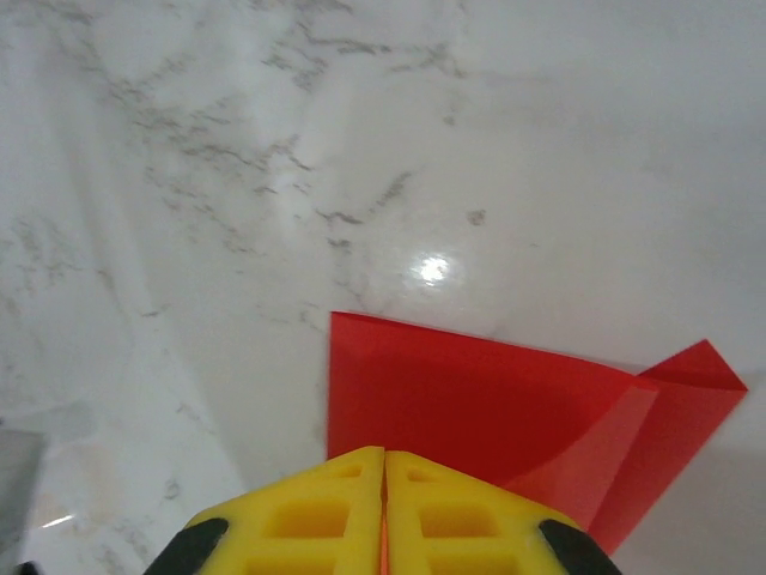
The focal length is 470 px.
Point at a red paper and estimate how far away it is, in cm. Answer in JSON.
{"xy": [587, 437], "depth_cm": 8.9}
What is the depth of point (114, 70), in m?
0.191
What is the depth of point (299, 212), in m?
0.132
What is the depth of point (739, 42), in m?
0.072
